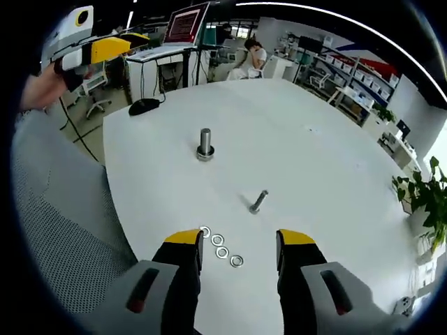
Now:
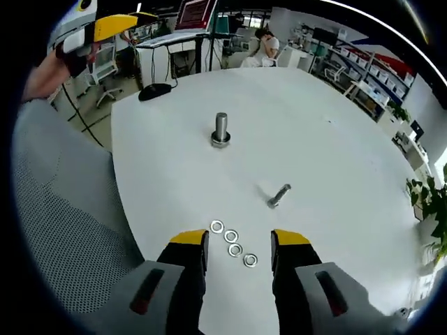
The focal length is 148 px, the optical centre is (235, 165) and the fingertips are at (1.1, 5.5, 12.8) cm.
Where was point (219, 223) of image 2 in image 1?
[206, 229]
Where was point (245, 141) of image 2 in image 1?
[229, 152]
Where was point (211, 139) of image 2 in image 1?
[196, 152]
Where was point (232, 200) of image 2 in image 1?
[217, 208]
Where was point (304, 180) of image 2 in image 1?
[284, 186]
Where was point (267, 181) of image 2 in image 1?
[249, 190]
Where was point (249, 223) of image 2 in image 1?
[234, 228]
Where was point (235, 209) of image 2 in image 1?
[220, 216]
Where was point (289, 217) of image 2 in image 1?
[272, 221]
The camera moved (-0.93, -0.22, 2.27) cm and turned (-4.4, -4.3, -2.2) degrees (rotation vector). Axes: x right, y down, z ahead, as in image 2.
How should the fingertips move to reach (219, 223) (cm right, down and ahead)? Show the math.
Same point in image 1: (206, 229)
Lens distortion: small
With the camera's turn undone = (206, 229) rotated by (4.4, 4.3, 2.2) degrees = (216, 214)
Shift in y = 214 - 223 = -9 px, too small to triangulate
Depth ≈ 19.6 cm
Right of the camera ≈ -2.3 cm
Down from the camera ≈ 8.1 cm
From the fingertips = (right, down, depth) - fingertips = (-2.3, 8.1, 19.6) - (1.1, 5.5, 12.8) = (-3.4, 2.6, 6.8) cm
Would the fingertips close on that exact spot? no
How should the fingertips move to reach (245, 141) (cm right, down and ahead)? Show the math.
Same point in image 1: (229, 152)
Lens distortion: small
With the camera's turn undone = (229, 152) rotated by (4.4, 4.3, 2.2) degrees = (241, 140)
Shift in x = 241 - 245 = -4 px, too small to triangulate
Depth ≈ 29.9 cm
Right of the camera ≈ 2.0 cm
Down from the camera ≈ -5.0 cm
From the fingertips = (right, down, depth) - fingertips = (2.0, -5.0, 29.9) - (1.1, 5.5, 12.8) = (0.9, -10.5, 17.1) cm
Would the fingertips close on that exact spot? no
